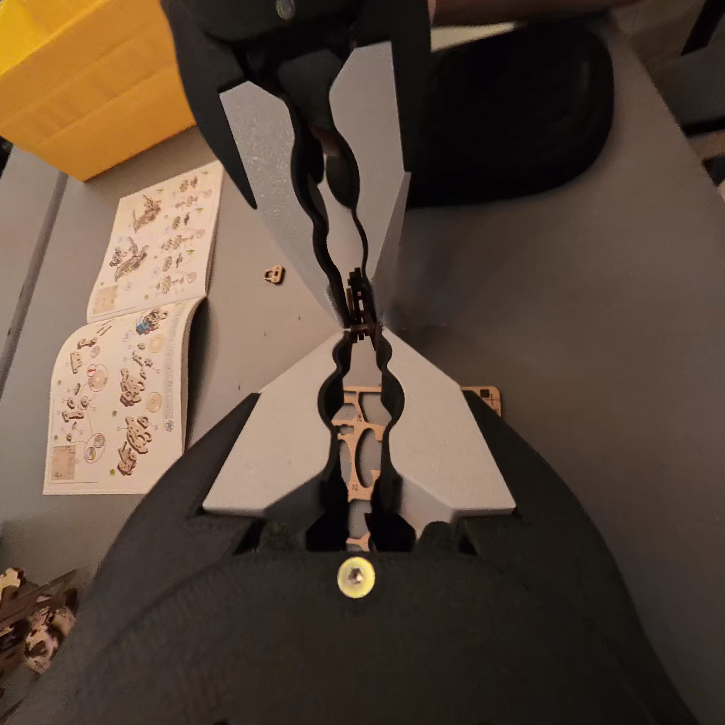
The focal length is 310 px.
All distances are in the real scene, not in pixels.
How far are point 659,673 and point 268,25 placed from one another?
0.610 feet

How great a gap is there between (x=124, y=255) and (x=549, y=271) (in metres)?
0.376

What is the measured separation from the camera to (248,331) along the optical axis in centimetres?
23.5

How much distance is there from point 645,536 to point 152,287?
0.370 meters

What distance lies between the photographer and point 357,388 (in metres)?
0.189

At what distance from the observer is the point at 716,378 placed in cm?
13.7

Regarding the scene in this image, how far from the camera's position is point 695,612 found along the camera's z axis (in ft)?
0.392

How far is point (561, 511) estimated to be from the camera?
0.063m

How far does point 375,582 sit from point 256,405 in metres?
0.057

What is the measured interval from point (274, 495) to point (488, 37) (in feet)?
1.007

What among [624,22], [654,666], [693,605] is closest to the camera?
[654,666]

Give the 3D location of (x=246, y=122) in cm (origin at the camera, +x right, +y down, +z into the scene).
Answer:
(-4.5, -9.3, 12.1)

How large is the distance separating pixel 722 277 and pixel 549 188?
3.80 inches

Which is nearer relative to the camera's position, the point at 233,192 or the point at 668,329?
the point at 668,329

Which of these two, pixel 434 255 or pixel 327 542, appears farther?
pixel 434 255

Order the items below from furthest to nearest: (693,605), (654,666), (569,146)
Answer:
(569,146) > (693,605) > (654,666)

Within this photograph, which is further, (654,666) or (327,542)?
(327,542)

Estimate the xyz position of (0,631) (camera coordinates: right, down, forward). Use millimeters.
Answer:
(-218, 162, 191)

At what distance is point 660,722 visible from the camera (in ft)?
0.131

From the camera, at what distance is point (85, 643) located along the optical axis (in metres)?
0.047

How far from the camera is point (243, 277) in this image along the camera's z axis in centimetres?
25.3

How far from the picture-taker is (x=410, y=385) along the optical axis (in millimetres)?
98

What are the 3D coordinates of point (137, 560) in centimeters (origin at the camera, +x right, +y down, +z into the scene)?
(-4.1, 3.6, 5.7)
